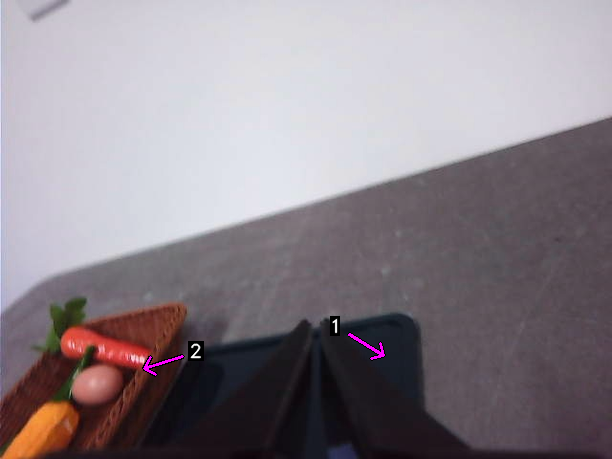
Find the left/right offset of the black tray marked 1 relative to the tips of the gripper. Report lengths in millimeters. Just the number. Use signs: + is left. -66
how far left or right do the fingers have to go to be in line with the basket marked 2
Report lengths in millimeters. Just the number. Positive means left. +168
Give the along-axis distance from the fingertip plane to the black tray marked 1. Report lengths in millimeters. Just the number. 235
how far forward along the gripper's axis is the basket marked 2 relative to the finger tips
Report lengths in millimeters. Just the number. 246
